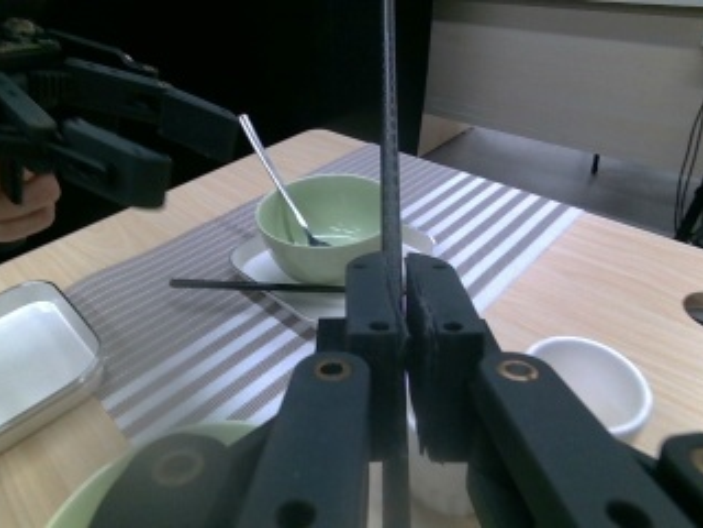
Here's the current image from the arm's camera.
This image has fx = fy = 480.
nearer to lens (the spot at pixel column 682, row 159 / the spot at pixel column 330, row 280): The spot at pixel column 330, row 280
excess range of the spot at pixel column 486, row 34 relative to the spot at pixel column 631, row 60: 0.25m
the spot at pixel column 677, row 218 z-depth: 1.56m
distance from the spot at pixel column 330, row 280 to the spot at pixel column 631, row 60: 1.40m
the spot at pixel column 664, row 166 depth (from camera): 1.44m
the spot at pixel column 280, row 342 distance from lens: 0.37m
